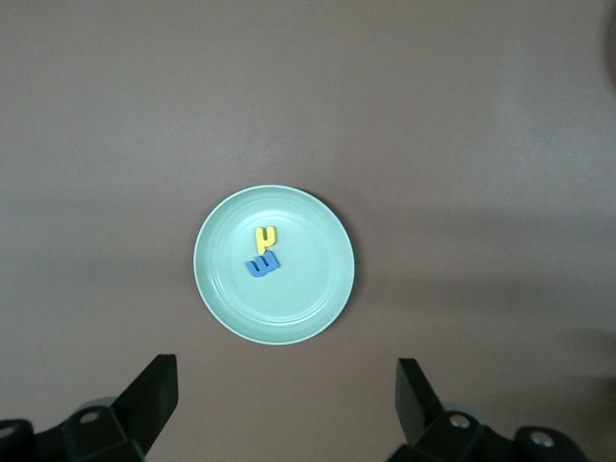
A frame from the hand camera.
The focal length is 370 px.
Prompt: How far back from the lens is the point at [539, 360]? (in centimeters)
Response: 46.2 cm

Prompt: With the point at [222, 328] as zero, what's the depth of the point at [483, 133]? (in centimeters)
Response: -6.7 cm

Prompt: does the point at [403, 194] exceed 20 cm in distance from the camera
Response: Yes

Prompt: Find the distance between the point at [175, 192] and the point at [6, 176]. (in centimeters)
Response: 24.2 cm

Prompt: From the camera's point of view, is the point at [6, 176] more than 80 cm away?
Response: No

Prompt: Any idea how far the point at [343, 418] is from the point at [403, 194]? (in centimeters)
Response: 30.7 cm

